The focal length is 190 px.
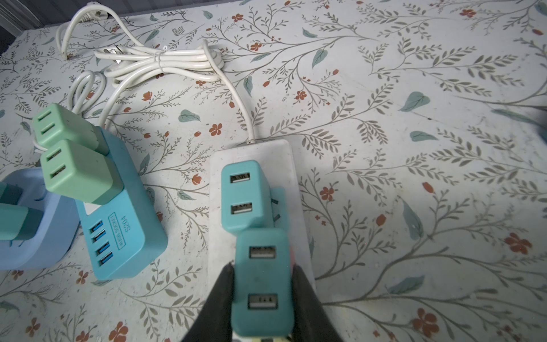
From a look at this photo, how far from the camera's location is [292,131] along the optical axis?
0.693 ft

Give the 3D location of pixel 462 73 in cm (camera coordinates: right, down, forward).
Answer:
(21.0, -9.1, 20.1)

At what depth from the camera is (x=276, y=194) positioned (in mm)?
155

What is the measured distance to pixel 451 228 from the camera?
153mm

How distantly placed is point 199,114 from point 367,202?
0.209m

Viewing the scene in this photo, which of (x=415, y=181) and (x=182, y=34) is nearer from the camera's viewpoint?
(x=415, y=181)

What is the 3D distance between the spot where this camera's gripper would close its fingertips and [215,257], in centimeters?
6.6

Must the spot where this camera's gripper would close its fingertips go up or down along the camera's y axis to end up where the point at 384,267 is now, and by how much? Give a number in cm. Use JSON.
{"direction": "down", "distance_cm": 2.4}

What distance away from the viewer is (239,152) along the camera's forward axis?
0.177 m

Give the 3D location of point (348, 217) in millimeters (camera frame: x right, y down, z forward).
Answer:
(75, 42, 170)

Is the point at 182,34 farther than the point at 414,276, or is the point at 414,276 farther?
the point at 182,34

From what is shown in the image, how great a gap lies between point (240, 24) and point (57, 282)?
14.76 inches

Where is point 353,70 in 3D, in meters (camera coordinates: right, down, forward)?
(0.106, -0.106, 0.227)

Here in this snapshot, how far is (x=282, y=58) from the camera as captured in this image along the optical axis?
0.255 metres

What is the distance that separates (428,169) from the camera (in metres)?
0.173

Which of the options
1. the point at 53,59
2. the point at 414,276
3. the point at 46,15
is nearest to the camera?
the point at 414,276

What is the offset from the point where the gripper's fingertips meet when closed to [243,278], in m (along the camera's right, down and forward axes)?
(-0.008, -0.004, -0.010)

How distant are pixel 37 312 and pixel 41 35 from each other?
1.653 feet

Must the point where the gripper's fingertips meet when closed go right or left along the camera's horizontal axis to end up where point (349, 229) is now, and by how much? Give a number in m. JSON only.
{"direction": "right", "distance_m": 0.075}

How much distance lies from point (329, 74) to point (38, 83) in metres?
0.482

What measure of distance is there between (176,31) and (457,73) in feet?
1.269

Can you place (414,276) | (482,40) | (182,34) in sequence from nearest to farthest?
1. (414,276)
2. (482,40)
3. (182,34)

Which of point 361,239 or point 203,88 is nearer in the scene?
point 361,239

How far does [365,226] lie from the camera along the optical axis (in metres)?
0.164

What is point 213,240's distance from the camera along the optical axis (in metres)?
0.152

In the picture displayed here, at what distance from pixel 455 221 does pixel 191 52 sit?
1.066 ft

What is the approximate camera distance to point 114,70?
0.862 feet
